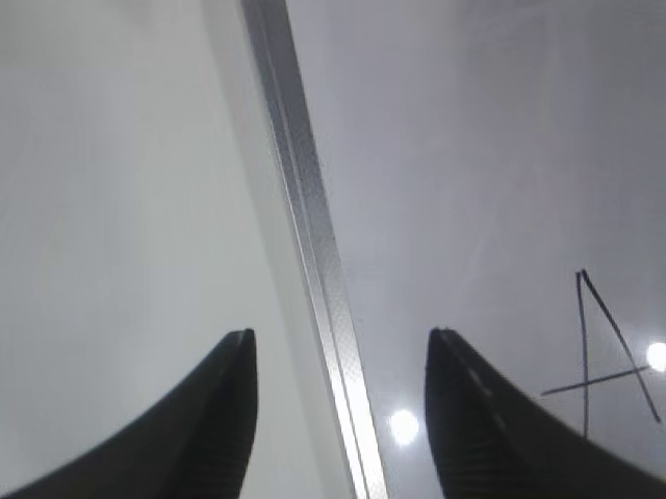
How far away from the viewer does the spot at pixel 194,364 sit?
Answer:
0.292 m
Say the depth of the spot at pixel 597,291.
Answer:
0.312 m
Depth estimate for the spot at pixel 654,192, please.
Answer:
0.300 m
